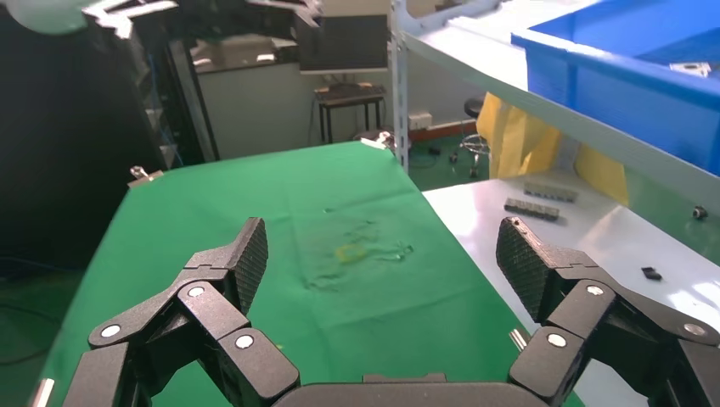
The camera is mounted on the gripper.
Question: Looking at this photo, what's the depth of the surface at (430, 22), in cm?
Answer: 71.1 cm or so.

Question: depth from camera for the surface at (21, 166)
Answer in cm.
Answer: Looks like 153.2 cm.

Question: Depth-wise, the surface at (451, 103) or the surface at (421, 216): which comes first?
Answer: It looks like the surface at (421, 216) is nearer.

Question: Would you say the surface at (447, 208) lies more than 42 cm from where the camera is? Answer yes or no.
Answer: Yes

Question: In this image, is the surface at (137, 279) over 130 cm away from the camera? Answer yes or no.
Answer: No

Question: Camera distance of the surface at (88, 170), in cm?
Answer: It's 160.2 cm away.

